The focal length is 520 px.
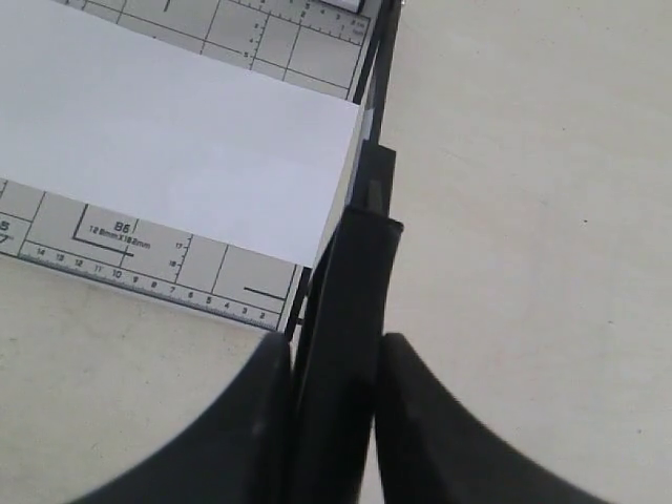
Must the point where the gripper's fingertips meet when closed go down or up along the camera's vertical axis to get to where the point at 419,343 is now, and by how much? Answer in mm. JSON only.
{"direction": "down", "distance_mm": 41}

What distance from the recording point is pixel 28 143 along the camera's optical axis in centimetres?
28.7

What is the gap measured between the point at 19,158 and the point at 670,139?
42.7 centimetres

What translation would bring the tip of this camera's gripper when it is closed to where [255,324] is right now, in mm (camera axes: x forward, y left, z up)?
(165, 43, -21)

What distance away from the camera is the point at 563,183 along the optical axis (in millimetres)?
363

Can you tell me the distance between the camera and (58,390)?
301 mm

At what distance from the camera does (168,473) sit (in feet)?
0.209

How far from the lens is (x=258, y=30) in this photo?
12.44 inches

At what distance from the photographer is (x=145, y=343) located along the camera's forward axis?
31.1 centimetres

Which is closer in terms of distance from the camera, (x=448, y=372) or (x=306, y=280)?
(x=306, y=280)

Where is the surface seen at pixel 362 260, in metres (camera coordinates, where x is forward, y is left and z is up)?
(0.105, -0.006, -0.007)

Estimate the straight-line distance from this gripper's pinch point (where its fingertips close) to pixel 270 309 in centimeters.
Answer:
17.1

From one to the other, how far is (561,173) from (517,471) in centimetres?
33.5

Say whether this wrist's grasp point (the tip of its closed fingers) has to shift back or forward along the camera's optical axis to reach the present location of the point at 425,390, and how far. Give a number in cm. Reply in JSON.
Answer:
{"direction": "back", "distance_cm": 3.2}

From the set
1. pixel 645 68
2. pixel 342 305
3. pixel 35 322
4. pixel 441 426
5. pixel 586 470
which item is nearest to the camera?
pixel 441 426

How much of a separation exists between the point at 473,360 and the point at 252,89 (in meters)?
0.218

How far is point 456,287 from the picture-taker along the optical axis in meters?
0.341

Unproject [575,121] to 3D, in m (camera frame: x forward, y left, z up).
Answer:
(0.372, -0.172, 0.077)

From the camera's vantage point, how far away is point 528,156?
0.363 m

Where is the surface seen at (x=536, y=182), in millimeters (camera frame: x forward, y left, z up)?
(360, -140, 33)

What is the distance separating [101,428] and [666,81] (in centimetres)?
45.0

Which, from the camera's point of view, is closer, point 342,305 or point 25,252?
point 342,305

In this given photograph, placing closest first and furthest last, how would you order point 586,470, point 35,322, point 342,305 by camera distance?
point 342,305 → point 35,322 → point 586,470

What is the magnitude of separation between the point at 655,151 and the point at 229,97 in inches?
11.90

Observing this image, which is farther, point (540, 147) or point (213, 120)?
point (540, 147)

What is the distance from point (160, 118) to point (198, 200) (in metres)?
0.053

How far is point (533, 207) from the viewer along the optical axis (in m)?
0.357
